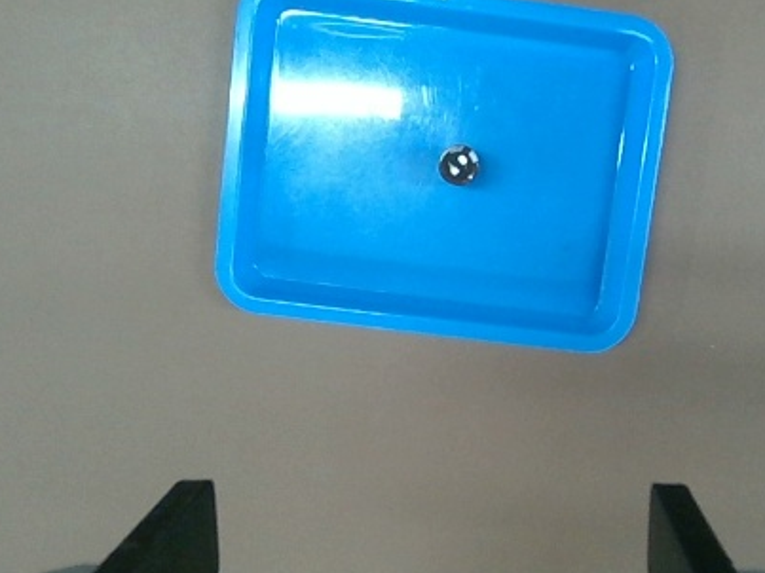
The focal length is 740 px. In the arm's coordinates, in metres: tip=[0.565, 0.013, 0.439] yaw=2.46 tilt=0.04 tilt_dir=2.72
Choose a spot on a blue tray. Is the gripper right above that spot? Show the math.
Blue tray: at (441, 154)
Spot straight below the gripper: (447, 281)
Offset right in the image ≈ -0.002 m
Offset up in the image ≈ 0.101 m
Image right, in the arm's axes = (cos(yaw), sin(yaw)) = (cos(2.46), sin(2.46)) = (-0.777, 0.630)
Image up, in the arm's axes = (-sin(yaw), cos(yaw)) = (-0.630, -0.777)
Move = offset right × image right + offset up × image up = -0.002 × (-0.777, 0.630) + 0.101 × (-0.630, -0.777) = (-0.062, -0.080) m
New position = tip + move = (0.565, 0.013) + (-0.062, -0.080) = (0.503, -0.067) m
Distance to move = √((-0.062)² + (-0.080)²) = 0.101 m
Lined up (within 0.02 m)? 0.101 ≥ 0.02, so no
